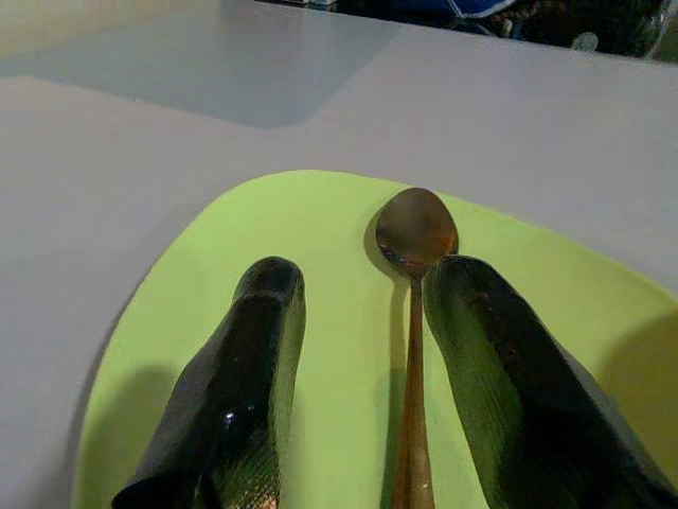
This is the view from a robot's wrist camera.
Between pixel 552,216 and pixel 465,378, what's closest to the camera? -> pixel 465,378
Of the two, pixel 59,319 and pixel 243,194, which is closest to the camera? -> pixel 59,319
Range to pixel 539,134 in centimetres? Round it. Leave out the unit. -> 34
Range to pixel 398,264 in centimetres? Round it. Leave out the unit. -> 20
the camera and pixel 83,460 more than 20 centimeters apart? (yes/no) -> No
I need the actual distance from pixel 539,134 to pixel 83,460, not the on-screen one. In centimetres, please. Round it. Leave out the unit. -> 35
